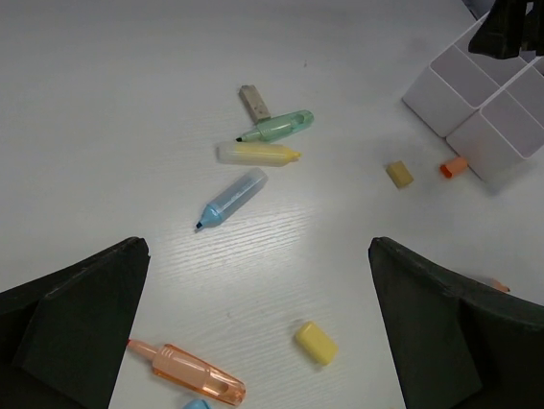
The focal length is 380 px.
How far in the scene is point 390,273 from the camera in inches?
5.03

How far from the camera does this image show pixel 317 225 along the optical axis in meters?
0.437

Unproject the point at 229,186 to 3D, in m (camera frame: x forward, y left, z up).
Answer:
(0.425, 0.048, 0.020)

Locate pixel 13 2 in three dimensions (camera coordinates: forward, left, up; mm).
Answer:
(450, 313, 245)

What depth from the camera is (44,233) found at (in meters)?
0.347

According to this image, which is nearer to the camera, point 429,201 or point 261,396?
point 261,396

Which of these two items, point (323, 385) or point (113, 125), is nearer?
point (323, 385)

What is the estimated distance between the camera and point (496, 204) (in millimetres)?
542

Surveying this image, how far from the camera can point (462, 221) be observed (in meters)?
0.507

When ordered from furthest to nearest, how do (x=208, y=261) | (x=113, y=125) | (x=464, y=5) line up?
(x=464, y=5) → (x=113, y=125) → (x=208, y=261)

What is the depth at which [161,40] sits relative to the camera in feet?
1.614

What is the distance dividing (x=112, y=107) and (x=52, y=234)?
6.36 inches

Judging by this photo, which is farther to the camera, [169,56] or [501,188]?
[501,188]

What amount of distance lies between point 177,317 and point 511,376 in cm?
32.3

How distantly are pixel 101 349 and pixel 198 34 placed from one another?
19.48 inches

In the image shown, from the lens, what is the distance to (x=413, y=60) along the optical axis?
2.090ft

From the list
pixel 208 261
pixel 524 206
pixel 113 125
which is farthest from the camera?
pixel 524 206

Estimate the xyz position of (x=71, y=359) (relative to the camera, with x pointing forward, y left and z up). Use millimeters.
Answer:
(96, 52, -40)

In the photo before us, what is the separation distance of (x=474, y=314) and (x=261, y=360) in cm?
31.0

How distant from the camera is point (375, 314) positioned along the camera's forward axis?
40.9 centimetres

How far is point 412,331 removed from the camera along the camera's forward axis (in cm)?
10.8

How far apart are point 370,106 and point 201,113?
25.3 centimetres

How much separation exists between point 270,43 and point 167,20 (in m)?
0.147
